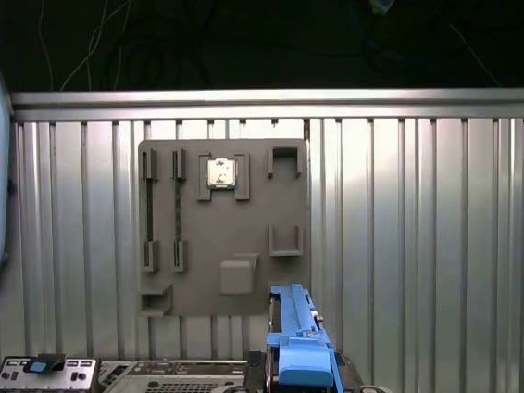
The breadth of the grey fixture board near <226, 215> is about 20.2 cm.
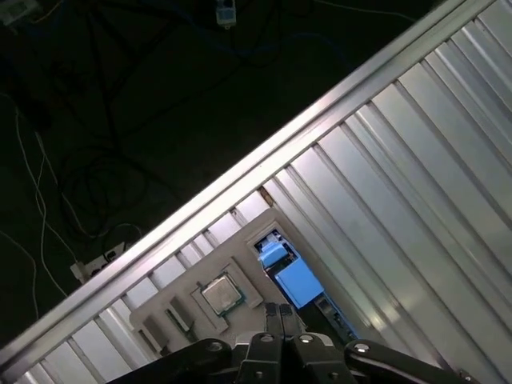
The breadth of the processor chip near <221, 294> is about 3.3 cm.
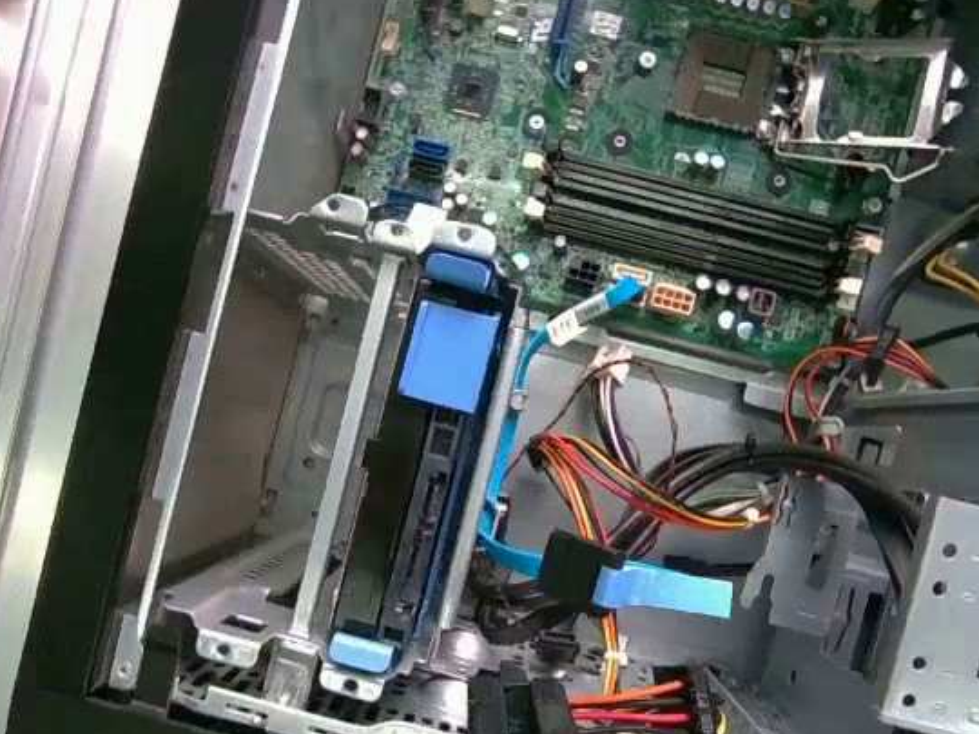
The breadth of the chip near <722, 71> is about 4.0 cm.
